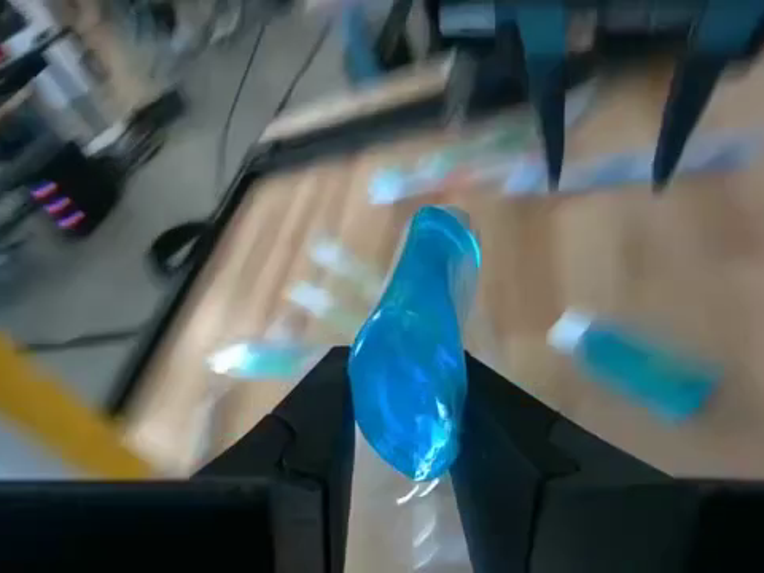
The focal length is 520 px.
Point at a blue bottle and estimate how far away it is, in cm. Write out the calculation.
Location: (666, 381)
Edges: (617, 391), (641, 338)
Size in the image = √((641 - 617)² + (391 - 338)²) = 58 px
Real size ≈ 3.7 cm
Depth = focal length · real size / size in the image = 520 · 3.7 / 58 = 33.2 cm
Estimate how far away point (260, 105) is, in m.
3.14
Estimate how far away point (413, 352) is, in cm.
9.6
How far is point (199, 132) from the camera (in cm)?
349.2
